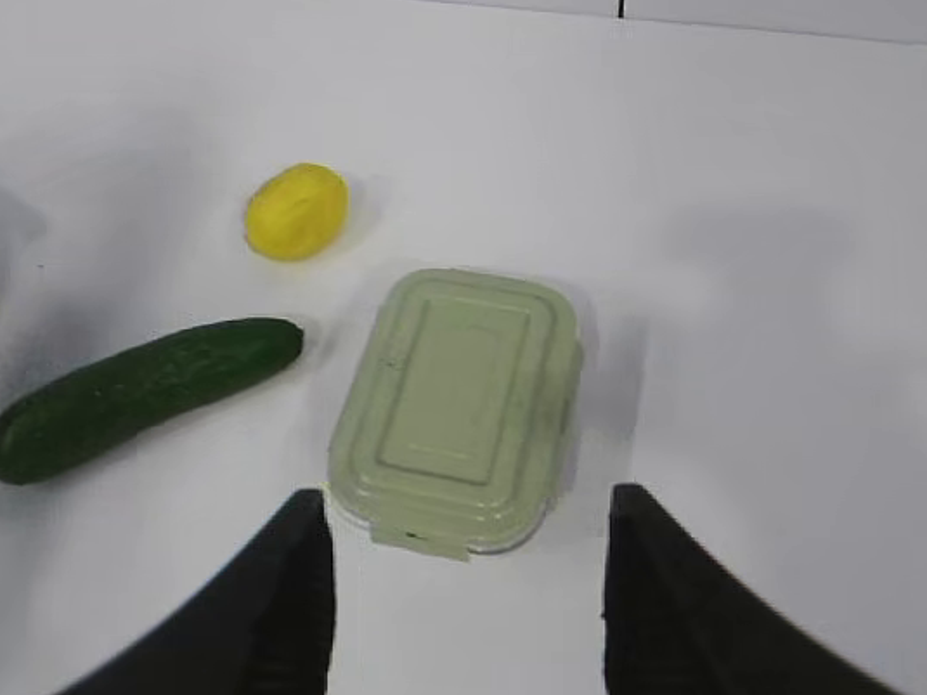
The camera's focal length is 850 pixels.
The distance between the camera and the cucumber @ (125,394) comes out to 439 mm.
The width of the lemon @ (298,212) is 59 mm.
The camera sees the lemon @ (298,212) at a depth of 494 mm.
